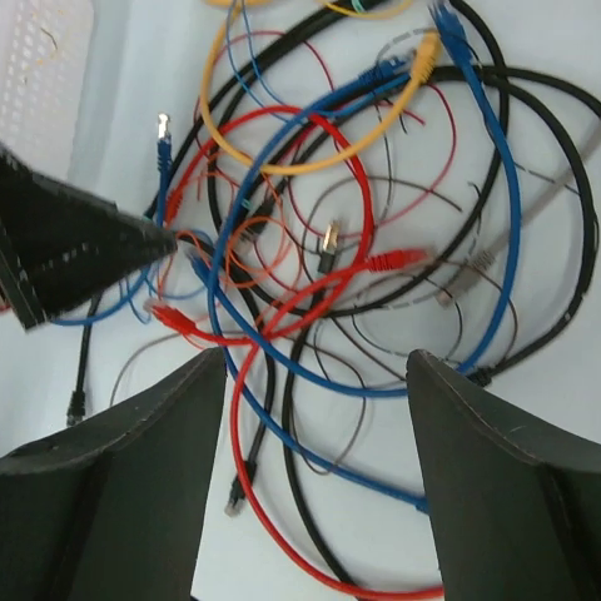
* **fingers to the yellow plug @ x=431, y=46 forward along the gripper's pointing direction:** 9 inches
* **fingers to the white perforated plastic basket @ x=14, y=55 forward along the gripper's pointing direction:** 11 inches
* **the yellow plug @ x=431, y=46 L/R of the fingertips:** right
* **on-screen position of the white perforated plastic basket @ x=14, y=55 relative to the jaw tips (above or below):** above
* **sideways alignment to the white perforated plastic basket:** 9 inches left
